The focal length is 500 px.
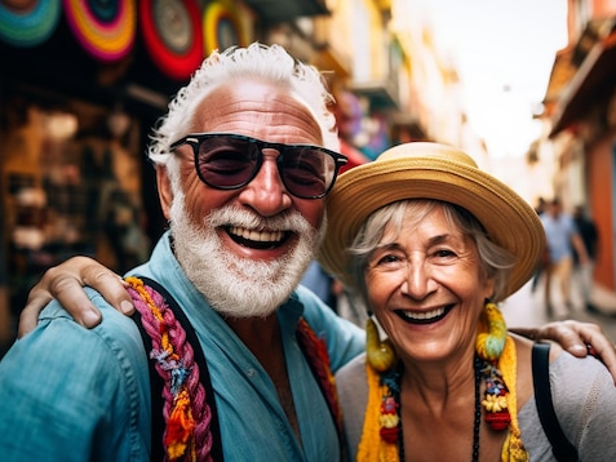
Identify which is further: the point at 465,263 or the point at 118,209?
the point at 118,209

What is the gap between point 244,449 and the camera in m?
1.33

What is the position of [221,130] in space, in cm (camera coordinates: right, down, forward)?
(-27, -31, 158)

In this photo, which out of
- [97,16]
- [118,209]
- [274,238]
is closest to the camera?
[274,238]

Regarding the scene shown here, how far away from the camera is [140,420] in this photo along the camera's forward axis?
1.14 metres

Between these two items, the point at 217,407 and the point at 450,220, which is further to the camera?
the point at 450,220

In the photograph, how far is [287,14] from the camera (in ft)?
31.1

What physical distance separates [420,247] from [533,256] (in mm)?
559

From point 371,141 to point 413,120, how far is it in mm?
8588

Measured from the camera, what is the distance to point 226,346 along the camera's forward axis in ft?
4.75

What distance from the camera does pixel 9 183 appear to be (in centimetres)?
526

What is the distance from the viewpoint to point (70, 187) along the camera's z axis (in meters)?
6.00

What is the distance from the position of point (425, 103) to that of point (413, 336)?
3254 cm

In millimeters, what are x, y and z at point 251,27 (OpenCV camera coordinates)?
(-1003, -3614, 8975)

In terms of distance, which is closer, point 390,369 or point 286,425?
point 286,425

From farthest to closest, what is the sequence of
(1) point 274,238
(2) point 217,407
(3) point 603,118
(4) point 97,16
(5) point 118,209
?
1. (3) point 603,118
2. (5) point 118,209
3. (4) point 97,16
4. (1) point 274,238
5. (2) point 217,407

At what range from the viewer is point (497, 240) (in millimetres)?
1906

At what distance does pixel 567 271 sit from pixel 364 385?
7.88m

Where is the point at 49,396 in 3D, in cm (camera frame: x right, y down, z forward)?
(-52, 33, 102)

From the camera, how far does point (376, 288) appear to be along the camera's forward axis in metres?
1.79

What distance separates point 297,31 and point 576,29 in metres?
10.8

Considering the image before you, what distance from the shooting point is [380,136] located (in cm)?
1582

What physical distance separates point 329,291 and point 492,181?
3.61m
